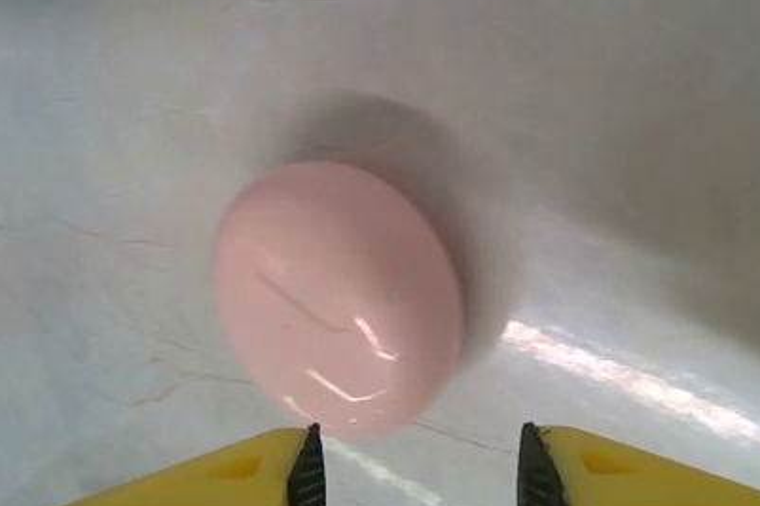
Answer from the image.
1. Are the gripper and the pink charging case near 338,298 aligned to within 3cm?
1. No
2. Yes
2.
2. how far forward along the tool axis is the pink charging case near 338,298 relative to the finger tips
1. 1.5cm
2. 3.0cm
2.
